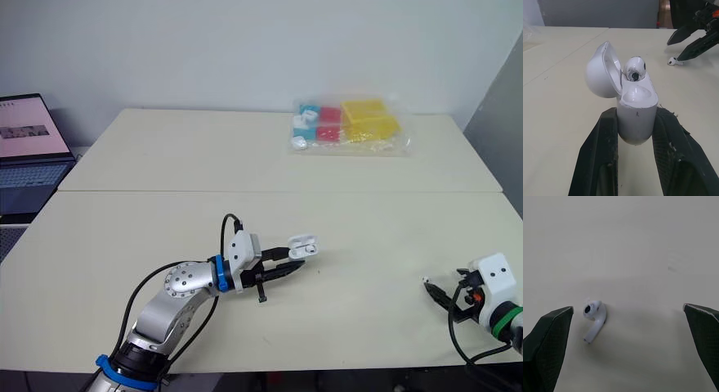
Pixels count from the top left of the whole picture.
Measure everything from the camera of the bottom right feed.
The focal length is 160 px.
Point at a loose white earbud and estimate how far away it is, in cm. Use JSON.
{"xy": [600, 315], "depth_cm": 11.8}
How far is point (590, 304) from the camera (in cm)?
11.4
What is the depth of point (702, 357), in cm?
8.1
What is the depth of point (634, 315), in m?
0.12
